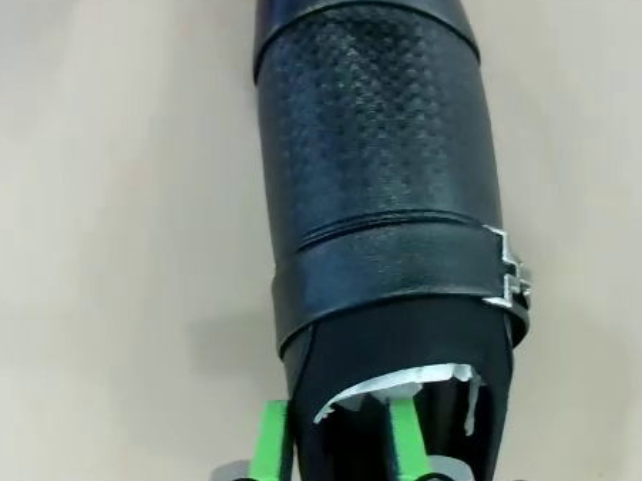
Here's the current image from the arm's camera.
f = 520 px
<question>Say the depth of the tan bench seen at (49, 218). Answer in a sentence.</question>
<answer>The distance from the camera to the tan bench seen at (49, 218) is 22.1 centimeters.</answer>
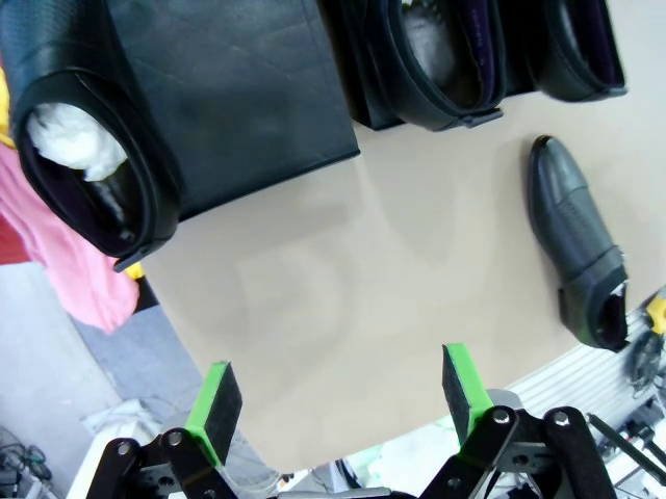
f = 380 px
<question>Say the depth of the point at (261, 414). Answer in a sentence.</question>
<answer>The distance from the camera to the point at (261, 414) is 42.1 centimeters.</answer>
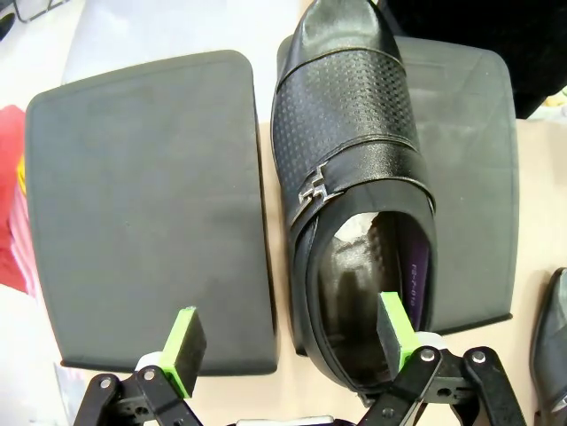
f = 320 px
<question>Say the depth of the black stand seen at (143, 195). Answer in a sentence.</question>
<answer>The distance from the camera to the black stand seen at (143, 195) is 22.2 centimeters.</answer>
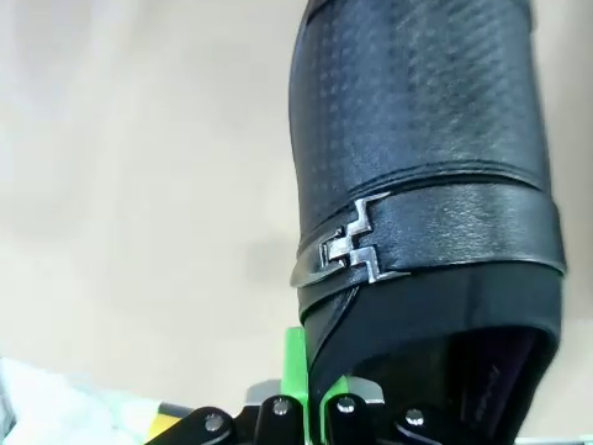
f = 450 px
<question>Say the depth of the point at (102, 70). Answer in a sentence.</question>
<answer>The distance from the camera to the point at (102, 70) is 25.9 centimeters.</answer>
